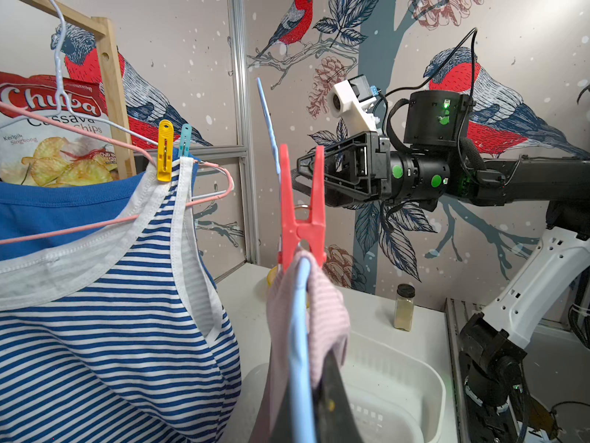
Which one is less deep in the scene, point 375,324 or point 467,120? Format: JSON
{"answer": "point 467,120"}
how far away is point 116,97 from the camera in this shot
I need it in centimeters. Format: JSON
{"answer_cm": 39.6}
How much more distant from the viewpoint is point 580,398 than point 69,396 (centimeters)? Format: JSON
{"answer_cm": 16.7}
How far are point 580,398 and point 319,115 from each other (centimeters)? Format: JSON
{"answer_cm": 85.7}
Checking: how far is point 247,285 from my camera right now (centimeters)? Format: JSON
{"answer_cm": 86.5}
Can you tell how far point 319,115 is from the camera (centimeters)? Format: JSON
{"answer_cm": 78.8}
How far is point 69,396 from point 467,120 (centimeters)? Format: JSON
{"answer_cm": 54.5}
